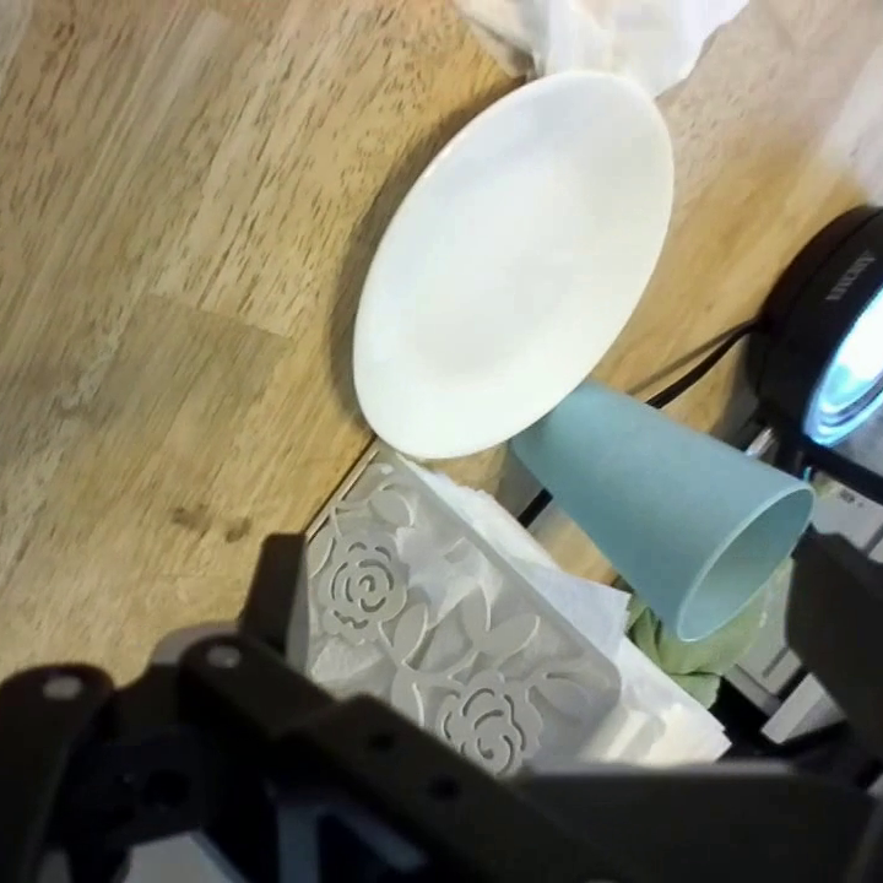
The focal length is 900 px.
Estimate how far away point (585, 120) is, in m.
0.347
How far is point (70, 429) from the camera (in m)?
0.293
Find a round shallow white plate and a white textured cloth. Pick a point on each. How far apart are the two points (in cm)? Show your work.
Round shallow white plate: pixel (509, 271), depth ~ 38.1 cm
White textured cloth: pixel (635, 38), depth ~ 34.8 cm
Offset across the image ~ 9.5 cm
Depth offset = 38.1 - 34.8 = 3.3 cm
Total distance = sqrt(offset across the image**2 + depth offset**2) = sqrt(9.5**2 + 3.3**2) = 10.1 cm
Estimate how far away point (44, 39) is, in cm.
22.4
